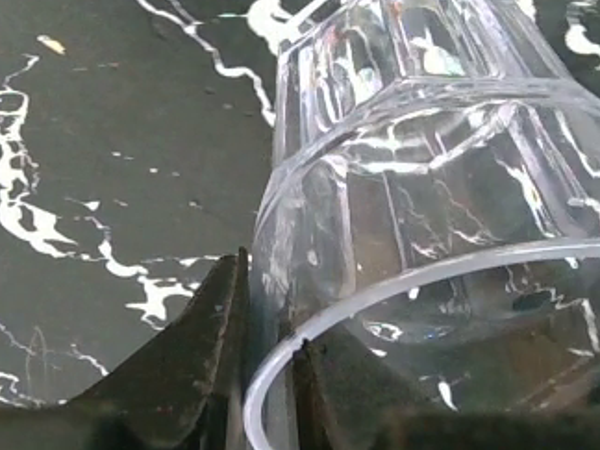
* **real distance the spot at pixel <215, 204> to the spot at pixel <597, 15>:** 0.126 m
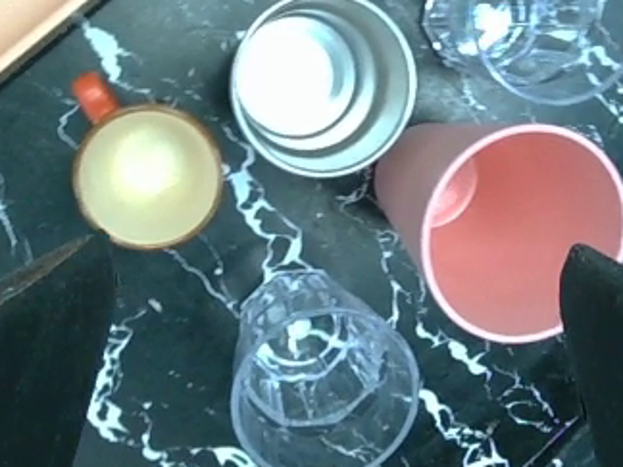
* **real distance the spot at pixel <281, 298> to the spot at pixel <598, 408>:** 0.280 m
